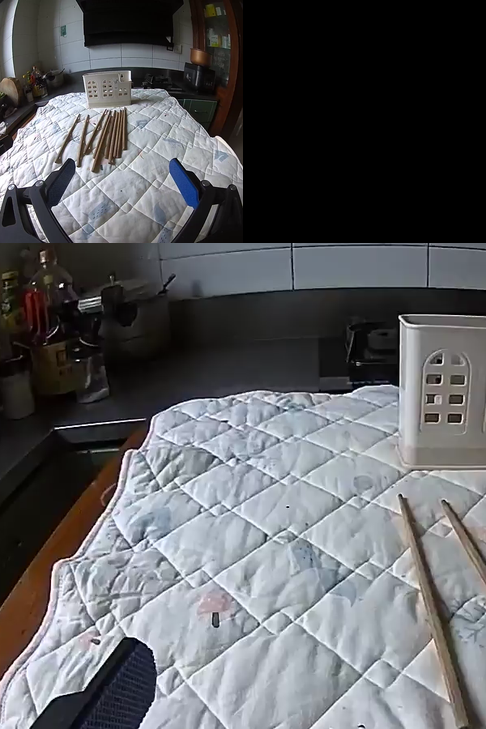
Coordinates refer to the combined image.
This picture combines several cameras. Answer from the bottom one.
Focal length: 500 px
I'd like to know which is nearer the camera: the spot at (x=471, y=697) or the spot at (x=27, y=559).
The spot at (x=471, y=697)
In this photo, does the spot at (x=80, y=500) lie less than 200 mm from the point the shot was taken from? Yes or no?
No
Please give distance of the spot at (x=151, y=367) from the spot at (x=194, y=675).
864 mm
From where this photo was taken, how far away is the spot at (x=102, y=257)?
1155 mm
What's the length of the vector from the spot at (x=80, y=500) to the spot at (x=102, y=257)?
893 mm
Verify: the spot at (x=151, y=367) has smaller depth from the camera than the spot at (x=3, y=492). Yes or no?
No
Between the spot at (x=3, y=492) and the spot at (x=471, y=697), what's the distance?
630 mm
What distance is the spot at (x=194, y=675) from the camera at?
277 mm
